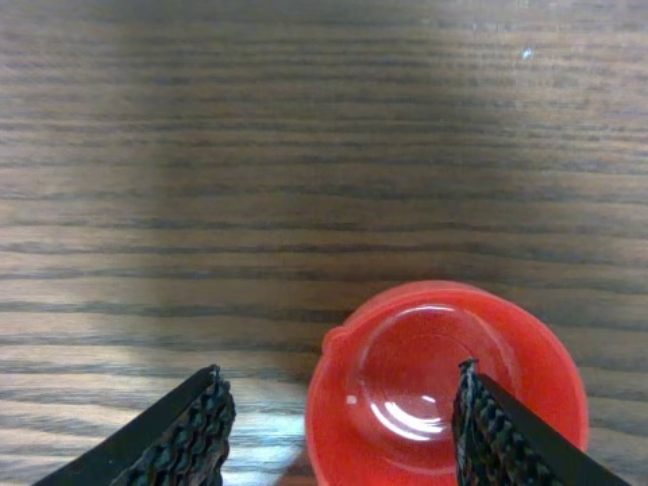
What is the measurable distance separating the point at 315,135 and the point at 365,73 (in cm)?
2.5

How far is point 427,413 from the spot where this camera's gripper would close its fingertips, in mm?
45

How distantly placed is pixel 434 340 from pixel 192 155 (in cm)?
9.1

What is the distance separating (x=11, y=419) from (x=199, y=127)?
0.105 meters

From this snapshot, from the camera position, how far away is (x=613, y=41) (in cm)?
13.3

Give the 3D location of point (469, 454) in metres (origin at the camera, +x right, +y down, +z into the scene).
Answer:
(0.031, 0.045, 0.091)

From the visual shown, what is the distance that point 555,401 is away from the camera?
0.104m

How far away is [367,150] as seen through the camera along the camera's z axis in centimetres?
13.5

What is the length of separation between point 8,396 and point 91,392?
0.081ft

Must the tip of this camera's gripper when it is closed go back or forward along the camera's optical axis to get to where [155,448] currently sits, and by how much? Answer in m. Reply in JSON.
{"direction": "back", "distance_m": 0.029}

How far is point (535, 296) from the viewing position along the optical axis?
0.132 metres

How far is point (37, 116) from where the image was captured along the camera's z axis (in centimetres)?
13.8

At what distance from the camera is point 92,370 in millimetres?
135

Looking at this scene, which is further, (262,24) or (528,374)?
(262,24)

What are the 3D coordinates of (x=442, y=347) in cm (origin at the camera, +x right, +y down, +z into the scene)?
(3.4, 3.0, 12.4)

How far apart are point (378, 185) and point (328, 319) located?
0.044 metres

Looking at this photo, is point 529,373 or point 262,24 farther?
point 262,24

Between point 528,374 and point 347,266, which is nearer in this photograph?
point 528,374

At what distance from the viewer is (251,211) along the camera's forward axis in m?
0.135

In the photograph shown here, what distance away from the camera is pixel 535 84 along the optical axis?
0.134 metres

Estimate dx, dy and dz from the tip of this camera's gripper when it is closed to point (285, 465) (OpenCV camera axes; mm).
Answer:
(-15, 33, 38)

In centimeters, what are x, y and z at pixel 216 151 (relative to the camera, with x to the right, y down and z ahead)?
(-3.3, -2.8, 13.6)

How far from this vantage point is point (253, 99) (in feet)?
0.447

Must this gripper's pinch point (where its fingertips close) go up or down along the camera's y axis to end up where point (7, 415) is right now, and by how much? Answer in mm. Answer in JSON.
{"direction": "down", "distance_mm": 18}

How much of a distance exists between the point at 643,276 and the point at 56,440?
7.36 inches
